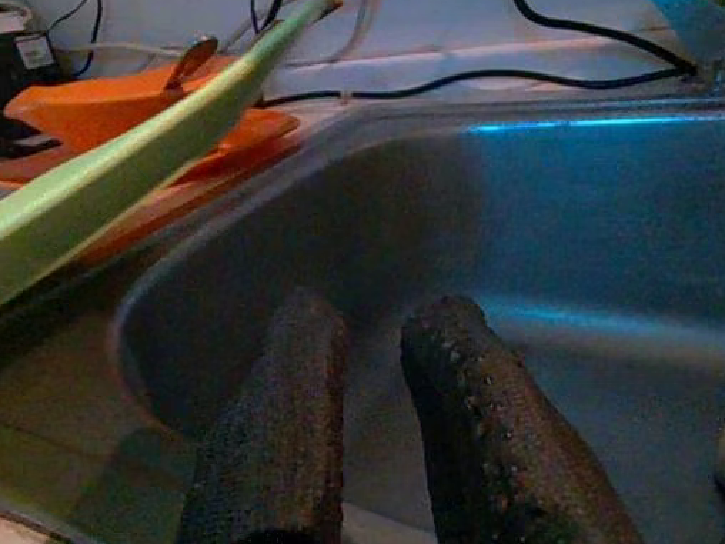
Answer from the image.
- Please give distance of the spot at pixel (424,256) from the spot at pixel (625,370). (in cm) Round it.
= 16
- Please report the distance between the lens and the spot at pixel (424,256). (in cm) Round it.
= 44
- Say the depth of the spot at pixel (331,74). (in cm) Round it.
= 54
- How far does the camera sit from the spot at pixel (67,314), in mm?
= 220
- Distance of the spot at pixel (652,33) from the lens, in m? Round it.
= 0.42
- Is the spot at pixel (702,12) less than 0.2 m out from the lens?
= No.
